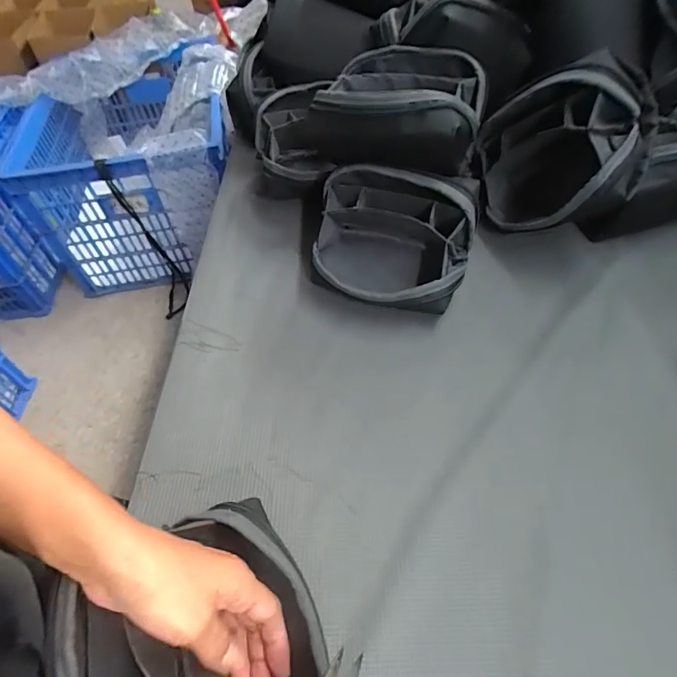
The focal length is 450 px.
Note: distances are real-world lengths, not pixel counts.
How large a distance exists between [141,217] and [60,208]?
0.264 meters

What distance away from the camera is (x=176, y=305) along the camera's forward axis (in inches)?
67.26

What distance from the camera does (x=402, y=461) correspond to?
0.397 metres

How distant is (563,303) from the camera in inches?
19.60

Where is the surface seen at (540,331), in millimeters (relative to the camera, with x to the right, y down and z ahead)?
(214, -7, 478)

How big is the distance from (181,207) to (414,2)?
1212mm

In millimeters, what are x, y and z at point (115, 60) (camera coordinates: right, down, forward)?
(-1091, -1355, 2199)

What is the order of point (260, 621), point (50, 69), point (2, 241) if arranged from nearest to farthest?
point (260, 621)
point (2, 241)
point (50, 69)

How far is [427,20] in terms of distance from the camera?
1.589ft

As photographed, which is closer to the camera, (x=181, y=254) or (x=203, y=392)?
(x=203, y=392)

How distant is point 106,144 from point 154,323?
135.0 centimetres

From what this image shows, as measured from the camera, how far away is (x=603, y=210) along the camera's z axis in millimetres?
458

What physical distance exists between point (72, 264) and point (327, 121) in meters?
1.659

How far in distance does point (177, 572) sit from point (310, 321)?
29.8cm

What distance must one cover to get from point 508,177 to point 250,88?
0.421m

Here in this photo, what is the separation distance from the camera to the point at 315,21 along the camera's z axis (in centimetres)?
68.7

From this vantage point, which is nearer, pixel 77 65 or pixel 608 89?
pixel 608 89

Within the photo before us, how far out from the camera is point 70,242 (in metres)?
1.672

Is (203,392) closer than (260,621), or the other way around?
(260,621)

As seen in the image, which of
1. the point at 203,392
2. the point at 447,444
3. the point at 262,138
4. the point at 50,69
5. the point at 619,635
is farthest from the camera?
the point at 50,69

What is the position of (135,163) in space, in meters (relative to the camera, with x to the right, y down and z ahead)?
(-0.651, -0.562, 1.447)

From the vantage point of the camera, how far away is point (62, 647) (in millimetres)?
231

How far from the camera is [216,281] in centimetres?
56.9
